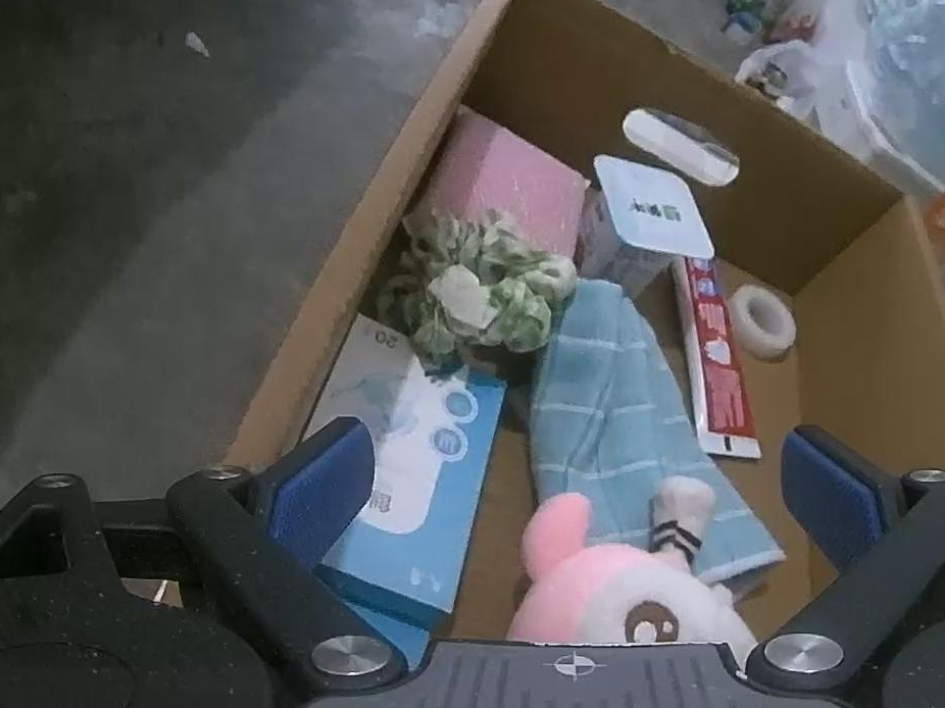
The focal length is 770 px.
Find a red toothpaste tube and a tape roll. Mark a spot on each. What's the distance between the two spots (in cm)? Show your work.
Red toothpaste tube: at (719, 399), depth ~ 39.2 cm
Tape roll: at (759, 315), depth ~ 47.3 cm
Offset across the image ~ 5.5 cm
Depth offset = 47.3 - 39.2 = 8.1 cm
Straight-line distance = sqrt(offset across the image**2 + depth offset**2) = sqrt(5.5**2 + 8.1**2) = 9.8 cm
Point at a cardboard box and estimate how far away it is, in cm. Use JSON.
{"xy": [550, 62], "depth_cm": 42.0}
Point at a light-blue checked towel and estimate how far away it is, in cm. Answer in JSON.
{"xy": [612, 431], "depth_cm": 32.5}
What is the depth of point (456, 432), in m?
0.286
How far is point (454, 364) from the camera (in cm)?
30.5
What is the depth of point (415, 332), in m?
0.297
